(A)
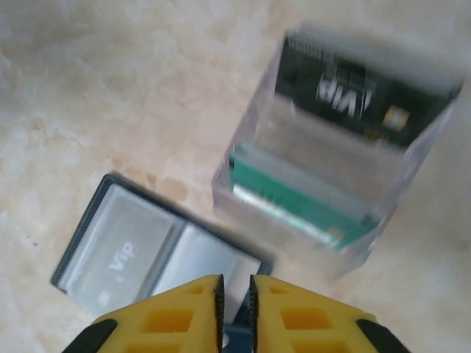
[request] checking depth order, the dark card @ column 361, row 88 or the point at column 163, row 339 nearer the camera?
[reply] That's the point at column 163, row 339.
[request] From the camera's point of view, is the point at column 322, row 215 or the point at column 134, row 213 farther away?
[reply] The point at column 134, row 213 is further.
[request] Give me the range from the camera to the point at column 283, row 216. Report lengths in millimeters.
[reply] 207mm, roughly.
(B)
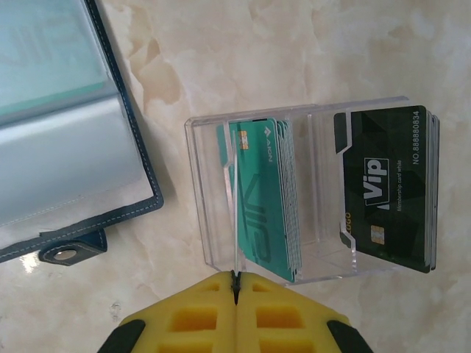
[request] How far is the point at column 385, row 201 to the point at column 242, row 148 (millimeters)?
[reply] That's roughly 90mm.
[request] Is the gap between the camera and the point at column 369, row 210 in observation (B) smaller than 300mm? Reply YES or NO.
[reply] YES
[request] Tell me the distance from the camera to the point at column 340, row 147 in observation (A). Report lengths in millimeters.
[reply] Somewhere near 220mm.
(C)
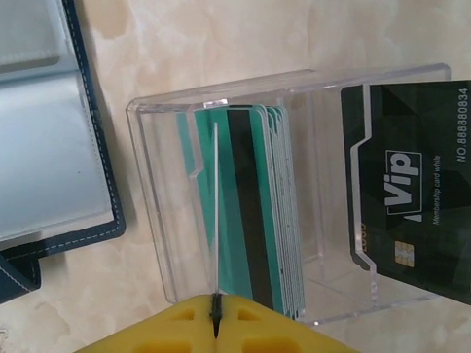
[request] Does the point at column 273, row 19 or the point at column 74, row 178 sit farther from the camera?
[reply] The point at column 273, row 19, it's more distant.
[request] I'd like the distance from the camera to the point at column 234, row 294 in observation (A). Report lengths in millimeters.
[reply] The camera is 212mm from the point at column 234, row 294 in observation (A).
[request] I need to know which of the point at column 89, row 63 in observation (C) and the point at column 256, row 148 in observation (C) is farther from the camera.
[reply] I'd go with the point at column 89, row 63 in observation (C).
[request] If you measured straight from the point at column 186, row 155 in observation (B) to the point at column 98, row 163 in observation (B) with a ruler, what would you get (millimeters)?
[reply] Roughly 54mm.
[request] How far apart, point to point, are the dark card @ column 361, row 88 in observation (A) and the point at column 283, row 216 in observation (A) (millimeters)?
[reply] ~97mm
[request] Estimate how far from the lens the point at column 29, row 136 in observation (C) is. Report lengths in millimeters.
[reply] About 145mm from the camera.
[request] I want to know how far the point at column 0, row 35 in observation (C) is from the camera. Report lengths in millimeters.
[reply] It's about 135mm away.
